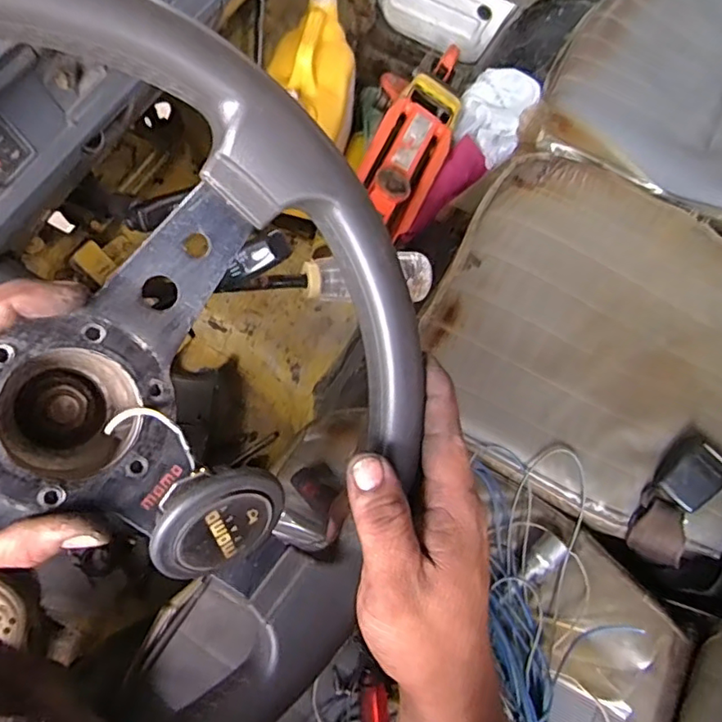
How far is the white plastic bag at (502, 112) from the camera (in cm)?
102.6
